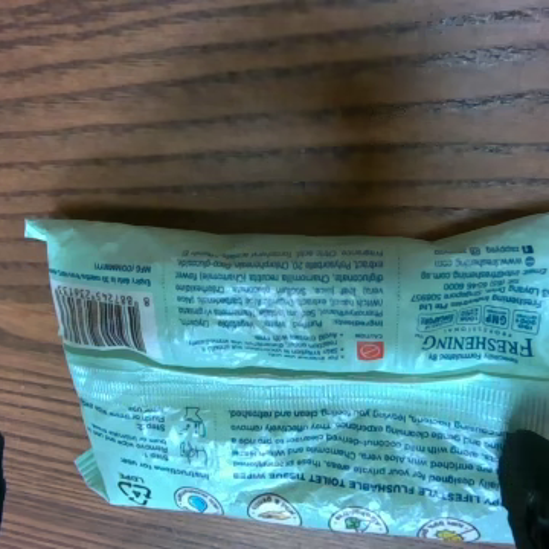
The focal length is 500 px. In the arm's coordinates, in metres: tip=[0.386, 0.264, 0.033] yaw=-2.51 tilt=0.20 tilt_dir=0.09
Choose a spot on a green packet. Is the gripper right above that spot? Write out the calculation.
Green packet: pixel (310, 371)
Where the gripper would land: (273, 413)
Offset right in the image ≈ 0.007 m
Offset up in the image ≈ 0.011 m
Image right, in the arm's axes = (cos(yaw), sin(yaw)) = (cos(-2.51), sin(-2.51)) = (-0.807, -0.590)
Image up, in the arm's axes = (-sin(yaw), cos(yaw)) = (0.590, -0.807)
Move = offset right * image right + offset up * image up = 0.007 * (-0.807, -0.590) + 0.011 * (0.590, -0.807) = (0.001, -0.013) m
Goal = tip + move = (0.386, 0.264) + (0.001, -0.013) = (0.387, 0.251) m
Distance to move = sqrt(0.001^2 + (-0.013)^2) = 0.013 m
Lined up (within 0.02 m)? 0.013 < 0.02, so yes
